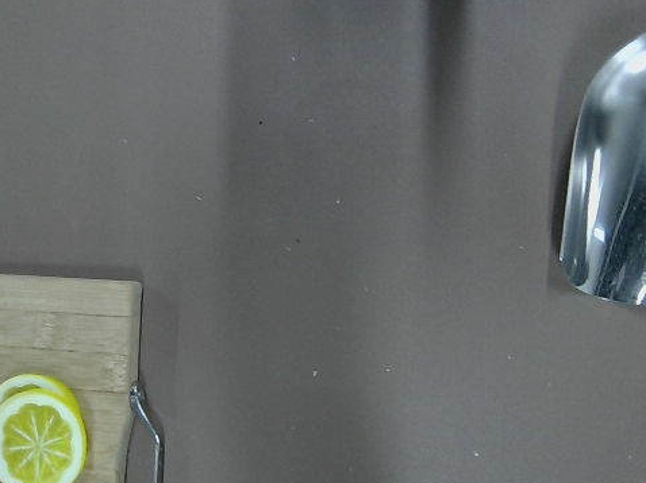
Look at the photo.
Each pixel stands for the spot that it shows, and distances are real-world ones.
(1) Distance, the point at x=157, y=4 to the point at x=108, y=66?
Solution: Just about 49 millimeters.
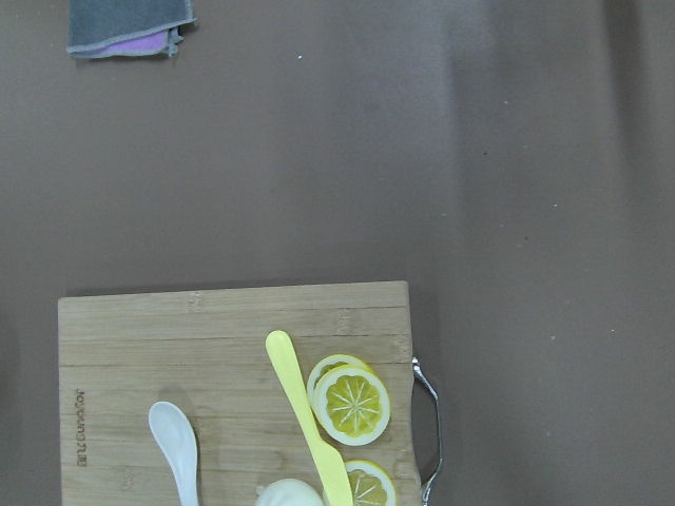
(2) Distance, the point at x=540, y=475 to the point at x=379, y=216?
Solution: Just about 236 millimeters.
